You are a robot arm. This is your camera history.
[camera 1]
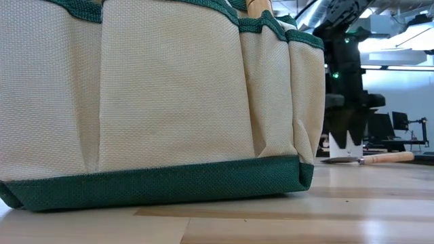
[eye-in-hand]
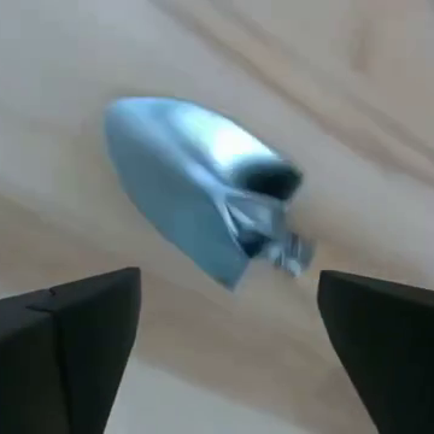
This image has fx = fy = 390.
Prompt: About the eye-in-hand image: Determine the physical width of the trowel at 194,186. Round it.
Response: 5 cm

